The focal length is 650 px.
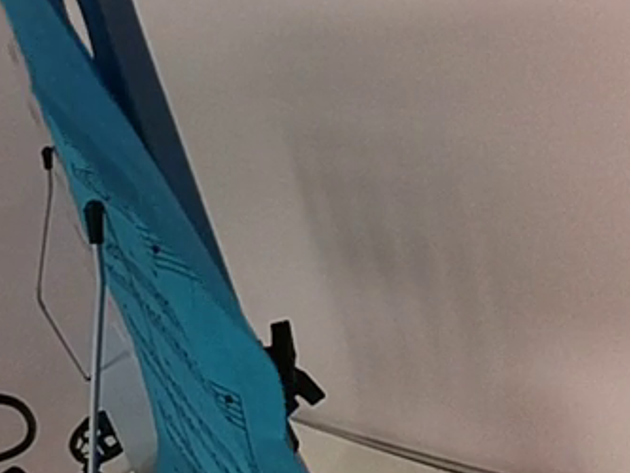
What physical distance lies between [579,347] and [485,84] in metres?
0.27

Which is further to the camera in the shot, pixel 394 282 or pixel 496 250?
pixel 394 282

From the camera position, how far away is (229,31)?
65.2 cm

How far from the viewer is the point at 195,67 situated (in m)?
0.71

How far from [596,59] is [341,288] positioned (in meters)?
0.42

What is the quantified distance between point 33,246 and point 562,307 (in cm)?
71.4

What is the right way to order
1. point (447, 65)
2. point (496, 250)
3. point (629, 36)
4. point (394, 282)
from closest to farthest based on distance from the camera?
point (629, 36), point (447, 65), point (496, 250), point (394, 282)

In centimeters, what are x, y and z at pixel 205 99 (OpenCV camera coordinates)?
(-12.7, -16.0, 73.9)

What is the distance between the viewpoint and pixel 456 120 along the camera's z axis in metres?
0.55

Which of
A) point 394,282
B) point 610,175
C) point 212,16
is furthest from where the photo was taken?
point 394,282

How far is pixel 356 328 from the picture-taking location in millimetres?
797

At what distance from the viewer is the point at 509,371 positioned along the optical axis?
674 millimetres

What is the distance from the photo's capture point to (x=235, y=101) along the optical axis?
71.0cm

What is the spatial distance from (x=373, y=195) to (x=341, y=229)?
0.07 meters

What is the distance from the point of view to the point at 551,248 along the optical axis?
0.56 metres

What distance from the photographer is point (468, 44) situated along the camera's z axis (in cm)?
50.1

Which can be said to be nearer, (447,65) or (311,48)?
(447,65)

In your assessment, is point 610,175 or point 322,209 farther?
point 322,209

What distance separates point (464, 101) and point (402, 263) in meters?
0.21

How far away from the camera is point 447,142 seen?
56.9 centimetres

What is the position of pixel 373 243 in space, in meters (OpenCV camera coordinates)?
(0.063, 0.007, 0.698)

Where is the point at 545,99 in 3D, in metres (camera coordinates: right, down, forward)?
(0.184, -0.106, 0.486)

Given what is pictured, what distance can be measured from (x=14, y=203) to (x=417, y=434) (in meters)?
0.65
